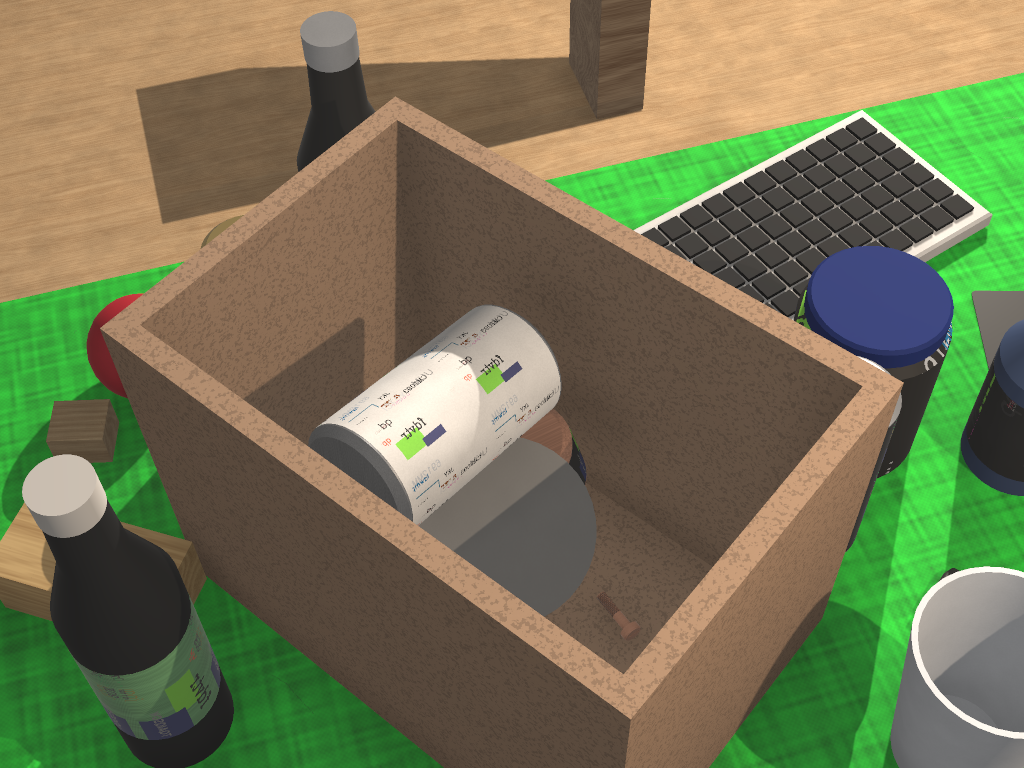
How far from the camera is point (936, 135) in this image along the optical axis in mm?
1011

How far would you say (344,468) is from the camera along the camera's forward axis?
2.093 feet

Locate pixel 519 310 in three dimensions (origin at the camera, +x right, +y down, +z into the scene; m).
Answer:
(0.004, -0.040, 0.751)

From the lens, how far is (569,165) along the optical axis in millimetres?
2280

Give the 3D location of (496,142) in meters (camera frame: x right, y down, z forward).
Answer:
(-0.026, -0.406, 2.316)

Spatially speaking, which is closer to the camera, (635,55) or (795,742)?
(795,742)

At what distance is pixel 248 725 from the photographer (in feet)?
2.44

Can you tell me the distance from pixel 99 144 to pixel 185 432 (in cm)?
182.2

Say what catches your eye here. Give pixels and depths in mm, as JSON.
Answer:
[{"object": "bolt", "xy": [619, 618], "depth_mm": 766}, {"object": "block", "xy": [83, 429], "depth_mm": 834}]

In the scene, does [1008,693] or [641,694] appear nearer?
[641,694]

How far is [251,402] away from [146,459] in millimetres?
148

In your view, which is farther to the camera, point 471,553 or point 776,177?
point 776,177

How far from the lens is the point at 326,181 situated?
0.69 m

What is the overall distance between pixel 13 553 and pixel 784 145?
23.54 inches

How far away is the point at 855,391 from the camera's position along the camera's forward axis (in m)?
0.61

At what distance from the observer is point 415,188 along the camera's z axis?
74.0 centimetres

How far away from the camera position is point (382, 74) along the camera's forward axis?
242.5 centimetres

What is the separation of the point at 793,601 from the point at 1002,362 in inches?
8.14
